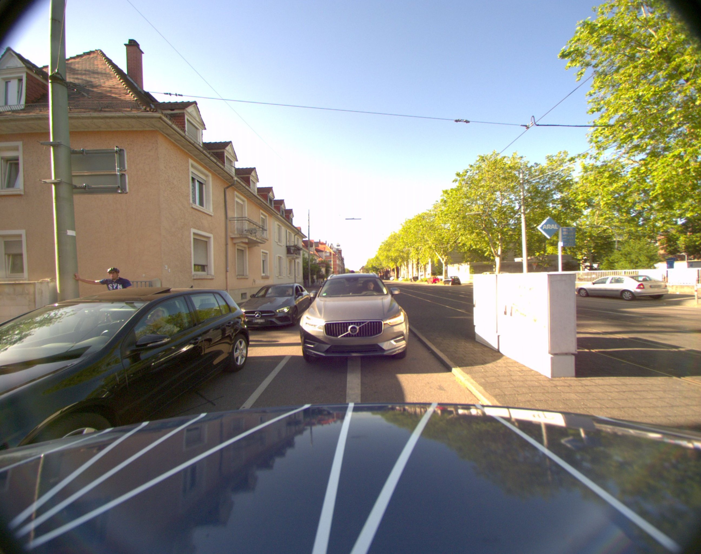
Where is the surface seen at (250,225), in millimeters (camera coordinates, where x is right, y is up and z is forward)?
(-7148, 3826, 17384)

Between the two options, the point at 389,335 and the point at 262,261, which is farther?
the point at 262,261

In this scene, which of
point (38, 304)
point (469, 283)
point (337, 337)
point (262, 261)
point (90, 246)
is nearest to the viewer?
point (337, 337)

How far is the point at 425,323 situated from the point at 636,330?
5210 millimetres

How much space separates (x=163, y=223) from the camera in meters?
9.45

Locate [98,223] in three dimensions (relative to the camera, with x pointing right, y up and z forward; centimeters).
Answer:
(-946, 208, 920)

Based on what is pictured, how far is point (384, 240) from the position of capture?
7937cm

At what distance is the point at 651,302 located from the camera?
13246mm

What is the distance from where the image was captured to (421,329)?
23.8ft

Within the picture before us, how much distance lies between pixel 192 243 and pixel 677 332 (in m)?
16.6

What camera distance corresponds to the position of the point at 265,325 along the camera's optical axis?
7.27m

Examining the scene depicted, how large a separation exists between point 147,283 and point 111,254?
1.71 meters

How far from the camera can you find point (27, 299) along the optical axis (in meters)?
5.80

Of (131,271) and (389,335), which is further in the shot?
(131,271)

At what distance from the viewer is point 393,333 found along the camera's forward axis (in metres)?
4.14

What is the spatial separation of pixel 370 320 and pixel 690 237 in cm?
5803

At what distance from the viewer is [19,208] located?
361 inches

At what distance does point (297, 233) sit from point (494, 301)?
29.4 metres

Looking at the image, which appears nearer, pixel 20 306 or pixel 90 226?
pixel 20 306

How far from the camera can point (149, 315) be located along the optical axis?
2.78 metres

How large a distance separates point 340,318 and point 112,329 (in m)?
2.97

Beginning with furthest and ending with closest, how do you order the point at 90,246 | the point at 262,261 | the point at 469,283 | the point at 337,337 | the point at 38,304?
the point at 469,283 > the point at 262,261 > the point at 90,246 > the point at 38,304 > the point at 337,337

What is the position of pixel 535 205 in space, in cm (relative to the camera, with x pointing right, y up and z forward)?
(1968, 796, 2639)
